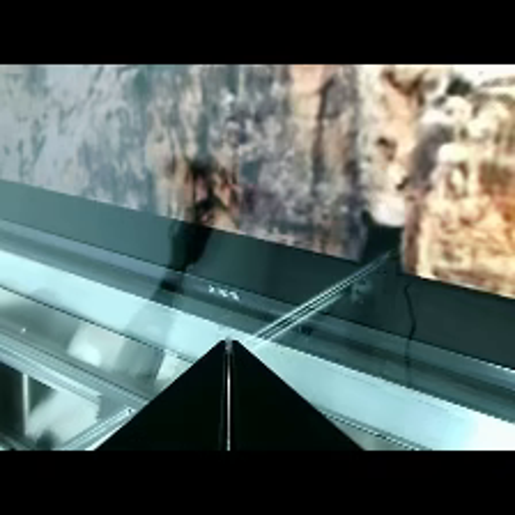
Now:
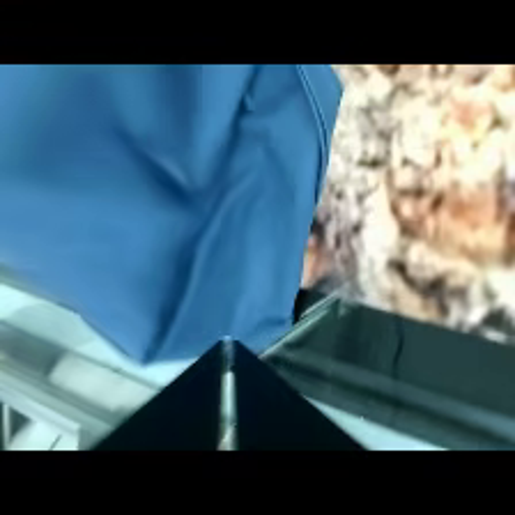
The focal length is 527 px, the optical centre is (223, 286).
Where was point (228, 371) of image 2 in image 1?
moved
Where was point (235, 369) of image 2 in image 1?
on the gripper
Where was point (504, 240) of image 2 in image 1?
out of view
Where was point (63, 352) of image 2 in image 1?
[83, 324]
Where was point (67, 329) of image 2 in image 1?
[87, 301]
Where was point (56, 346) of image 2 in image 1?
[76, 317]
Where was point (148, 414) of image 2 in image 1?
on the gripper
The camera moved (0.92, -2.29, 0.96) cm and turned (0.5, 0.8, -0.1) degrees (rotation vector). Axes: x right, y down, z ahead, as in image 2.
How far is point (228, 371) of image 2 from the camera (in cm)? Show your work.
Same point in image 1: it moved, so can't triangulate
Depth ≈ 17.1 cm
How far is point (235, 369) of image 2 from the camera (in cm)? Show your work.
Same point in image 1: it moves with the camera, so can't triangulate
Depth ≈ 17.0 cm
